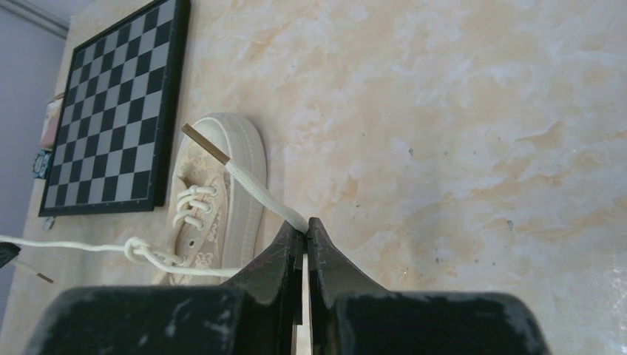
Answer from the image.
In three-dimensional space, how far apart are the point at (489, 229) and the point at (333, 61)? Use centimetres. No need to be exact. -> approx 20 cm
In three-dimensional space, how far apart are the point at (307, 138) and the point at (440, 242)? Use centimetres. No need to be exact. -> approx 15 cm
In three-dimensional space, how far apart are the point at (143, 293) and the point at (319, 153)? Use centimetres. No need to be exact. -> approx 26 cm
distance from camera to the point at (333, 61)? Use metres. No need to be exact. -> The camera is 0.31 m from the point at (333, 61).
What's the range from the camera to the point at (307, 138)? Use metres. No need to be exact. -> 0.30 m from the camera.
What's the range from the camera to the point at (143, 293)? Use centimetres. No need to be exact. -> The depth is 3 cm.
